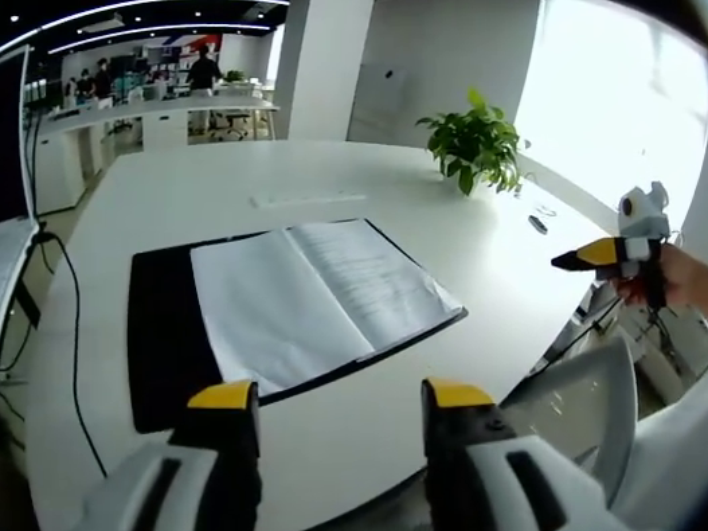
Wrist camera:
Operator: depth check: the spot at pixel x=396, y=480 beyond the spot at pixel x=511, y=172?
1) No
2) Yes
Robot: 1
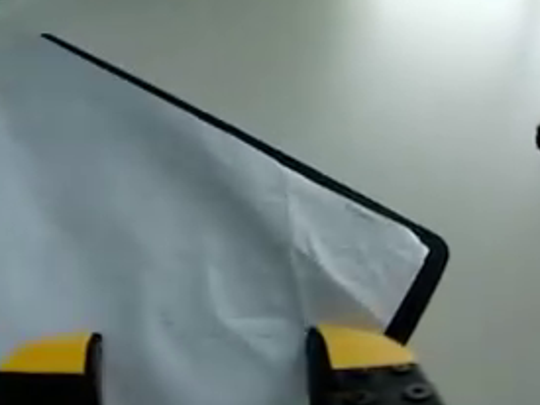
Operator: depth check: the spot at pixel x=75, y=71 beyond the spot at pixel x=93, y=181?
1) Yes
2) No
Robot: 1
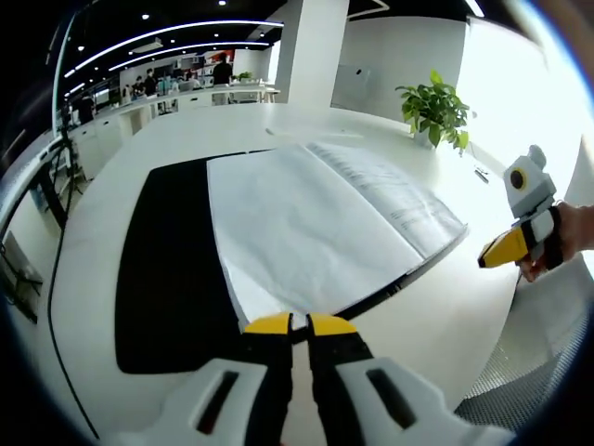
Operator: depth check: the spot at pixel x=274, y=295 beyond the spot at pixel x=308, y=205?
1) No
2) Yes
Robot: 1
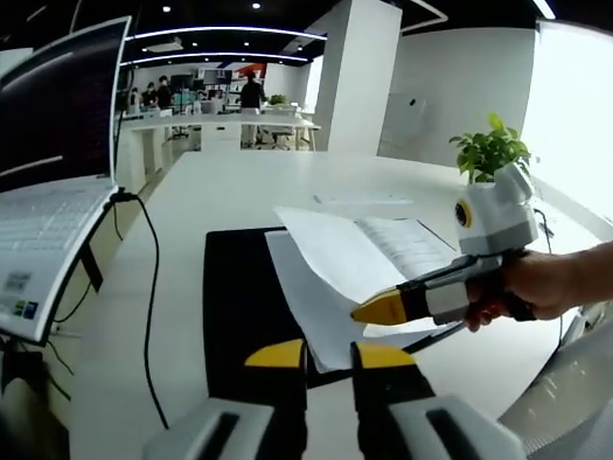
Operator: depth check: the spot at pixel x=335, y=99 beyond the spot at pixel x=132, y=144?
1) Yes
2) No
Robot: 1
